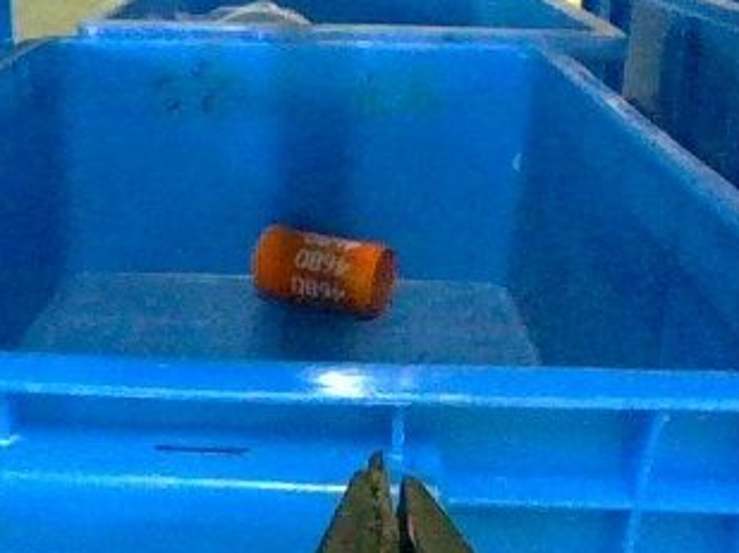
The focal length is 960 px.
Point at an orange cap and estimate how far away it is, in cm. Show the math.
Location: (324, 271)
Endpoints: (252, 258), (393, 284)
Apparent size = √((393 − 252)² + (284 − 258)²) = 143 px
Real size ≈ 8.7 cm
Distance from the camera = focal length × real size / apparent size = 960 × 8.7 / 143 = 58.4 cm
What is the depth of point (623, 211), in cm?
39.8
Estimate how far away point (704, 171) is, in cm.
34.6
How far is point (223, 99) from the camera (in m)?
0.593
